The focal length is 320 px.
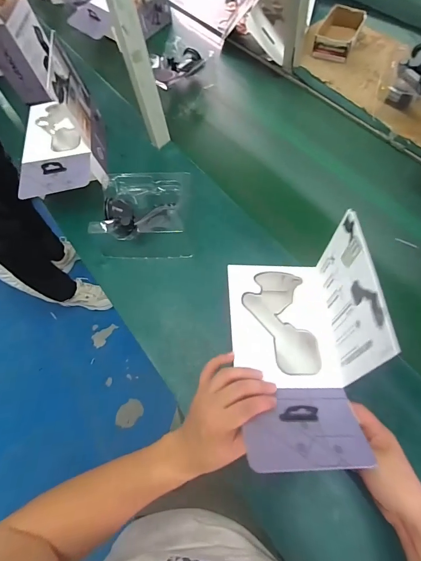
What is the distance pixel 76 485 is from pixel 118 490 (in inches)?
2.05

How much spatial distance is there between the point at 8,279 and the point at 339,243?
1.071 metres

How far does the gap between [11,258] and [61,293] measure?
29.5 centimetres

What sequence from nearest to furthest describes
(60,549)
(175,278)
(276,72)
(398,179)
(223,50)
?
(60,549)
(175,278)
(398,179)
(276,72)
(223,50)

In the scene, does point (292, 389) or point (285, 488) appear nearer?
point (292, 389)

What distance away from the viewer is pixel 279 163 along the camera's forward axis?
94.9 cm

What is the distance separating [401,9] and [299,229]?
4.343 feet

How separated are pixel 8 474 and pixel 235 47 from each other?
5.484ft

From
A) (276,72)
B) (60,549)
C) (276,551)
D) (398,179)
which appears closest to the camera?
(60,549)

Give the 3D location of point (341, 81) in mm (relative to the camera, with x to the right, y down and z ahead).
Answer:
(366, -552, 855)

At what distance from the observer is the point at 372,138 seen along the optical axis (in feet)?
2.552

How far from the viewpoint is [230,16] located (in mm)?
1053

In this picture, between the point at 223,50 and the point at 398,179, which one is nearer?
the point at 398,179

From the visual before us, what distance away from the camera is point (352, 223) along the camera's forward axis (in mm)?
397

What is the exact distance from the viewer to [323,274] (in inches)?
19.85

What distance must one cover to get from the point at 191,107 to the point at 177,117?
5.3cm

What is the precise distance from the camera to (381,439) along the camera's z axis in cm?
41.8

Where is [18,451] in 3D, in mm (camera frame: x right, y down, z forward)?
(-701, 626, 1239)

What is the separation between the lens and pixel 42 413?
1.265m

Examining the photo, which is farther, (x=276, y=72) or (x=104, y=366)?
(x=104, y=366)

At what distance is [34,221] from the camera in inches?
43.77

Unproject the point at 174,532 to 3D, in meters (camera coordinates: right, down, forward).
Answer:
(-0.051, 0.362, 0.478)

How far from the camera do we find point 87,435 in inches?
48.90
